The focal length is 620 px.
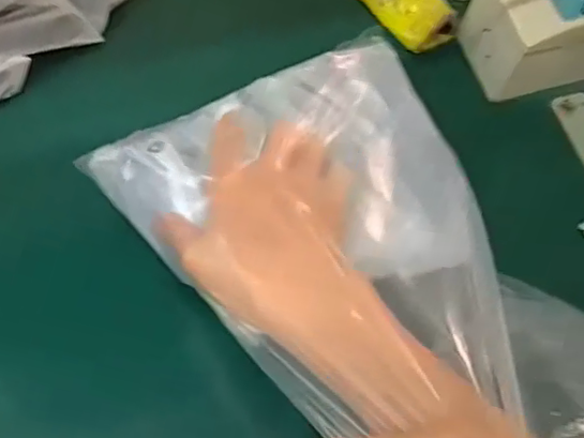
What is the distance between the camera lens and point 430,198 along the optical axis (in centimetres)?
39.0

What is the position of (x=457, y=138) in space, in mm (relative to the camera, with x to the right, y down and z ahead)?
(133, -63, 541)

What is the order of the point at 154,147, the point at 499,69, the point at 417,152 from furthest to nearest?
the point at 499,69 → the point at 417,152 → the point at 154,147

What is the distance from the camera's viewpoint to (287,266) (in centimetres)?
30.2

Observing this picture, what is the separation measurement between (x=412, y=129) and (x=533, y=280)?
0.689 ft

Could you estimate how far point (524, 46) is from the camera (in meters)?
0.459

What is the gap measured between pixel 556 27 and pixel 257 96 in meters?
0.206

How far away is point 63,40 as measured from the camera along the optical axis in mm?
482

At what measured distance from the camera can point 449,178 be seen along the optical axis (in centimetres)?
38.8

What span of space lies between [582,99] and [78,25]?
0.391 m

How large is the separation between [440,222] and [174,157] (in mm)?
162

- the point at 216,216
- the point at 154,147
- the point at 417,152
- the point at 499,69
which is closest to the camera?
the point at 216,216

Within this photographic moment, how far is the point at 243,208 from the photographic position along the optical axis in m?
0.314

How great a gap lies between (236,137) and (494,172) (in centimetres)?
24.2

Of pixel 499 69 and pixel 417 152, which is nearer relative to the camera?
pixel 417 152

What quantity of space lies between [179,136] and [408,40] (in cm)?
23.4

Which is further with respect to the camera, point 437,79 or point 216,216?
point 437,79

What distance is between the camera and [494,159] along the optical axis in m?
0.526

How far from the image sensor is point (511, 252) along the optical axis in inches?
20.85

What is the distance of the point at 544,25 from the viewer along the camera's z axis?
45.8 cm

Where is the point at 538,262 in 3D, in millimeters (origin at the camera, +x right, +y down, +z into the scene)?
(196, 38, 525)

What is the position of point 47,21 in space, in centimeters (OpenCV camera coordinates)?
(-18.7, -14.9, 47.1)
